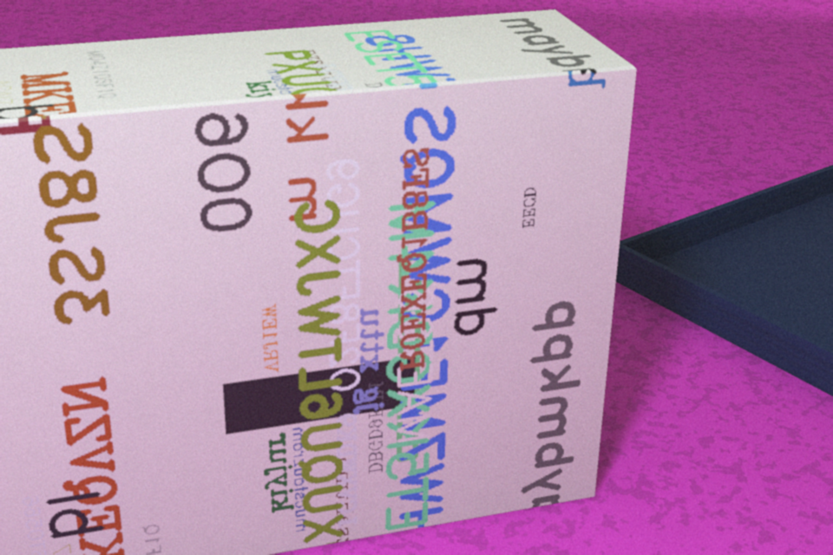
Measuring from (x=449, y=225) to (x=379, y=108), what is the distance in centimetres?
4.4

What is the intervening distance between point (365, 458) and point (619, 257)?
214mm

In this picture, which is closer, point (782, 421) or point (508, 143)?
point (508, 143)

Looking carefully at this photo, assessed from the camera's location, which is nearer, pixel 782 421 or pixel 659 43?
pixel 782 421

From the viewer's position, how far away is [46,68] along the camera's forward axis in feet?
1.221

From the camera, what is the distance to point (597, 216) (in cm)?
40.2

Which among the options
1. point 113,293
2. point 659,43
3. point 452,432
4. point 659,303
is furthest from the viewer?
point 659,43

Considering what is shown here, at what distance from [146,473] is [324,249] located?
88 millimetres

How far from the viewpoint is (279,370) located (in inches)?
15.48

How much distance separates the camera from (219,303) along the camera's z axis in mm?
377

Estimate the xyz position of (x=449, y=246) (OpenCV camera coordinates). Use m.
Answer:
(0.010, -0.009, 0.391)

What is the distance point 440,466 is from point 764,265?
0.245 meters

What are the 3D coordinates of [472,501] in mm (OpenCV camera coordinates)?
(19, 75, 438)

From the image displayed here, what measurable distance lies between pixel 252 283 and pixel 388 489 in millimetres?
91

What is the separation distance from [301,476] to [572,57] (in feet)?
0.503

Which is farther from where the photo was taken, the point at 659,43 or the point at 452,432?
the point at 659,43

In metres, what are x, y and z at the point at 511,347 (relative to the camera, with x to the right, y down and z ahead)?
(0.030, 0.022, 0.415)

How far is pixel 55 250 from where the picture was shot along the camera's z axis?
355mm

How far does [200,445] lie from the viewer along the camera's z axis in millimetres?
397

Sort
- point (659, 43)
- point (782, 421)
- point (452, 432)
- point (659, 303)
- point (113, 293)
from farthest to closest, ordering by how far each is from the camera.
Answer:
point (659, 43), point (659, 303), point (782, 421), point (452, 432), point (113, 293)

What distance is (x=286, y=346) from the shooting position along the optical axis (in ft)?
1.280

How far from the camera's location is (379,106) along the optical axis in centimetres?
36.4

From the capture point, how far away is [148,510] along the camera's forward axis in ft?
1.319
